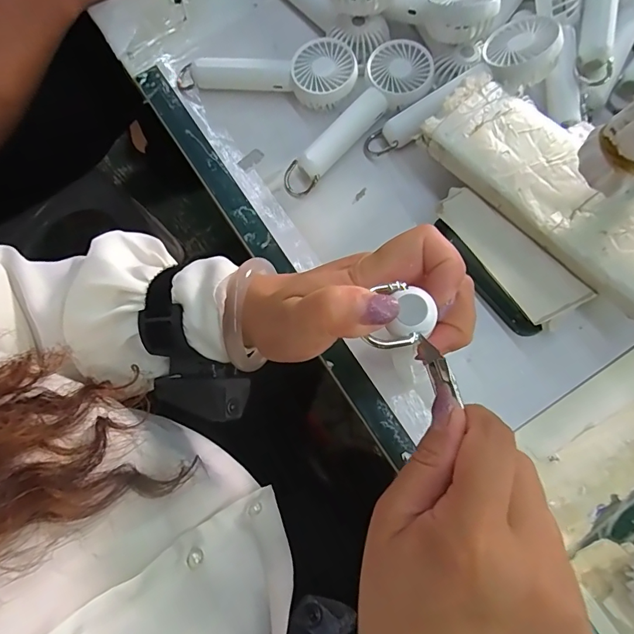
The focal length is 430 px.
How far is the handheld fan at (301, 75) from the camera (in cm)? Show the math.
Opposite edges: (179, 73), (358, 73)
Real span ≈ 16.3 cm
Span in pixels = 358 − 179 = 179 px
Distance from the camera = focal length × real span ÷ span in pixels = 430 × 16.3 ÷ 179 = 39.2 cm
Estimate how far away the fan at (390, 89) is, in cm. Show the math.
Opposite edges: (284, 178), (431, 55)
Real span ≈ 16.7 cm
Span in pixels = √((431 − 284)² + (178 − 55)²) = 192 px
Distance from the camera = focal length × real span ÷ span in pixels = 430 × 16.7 ÷ 192 = 37.4 cm
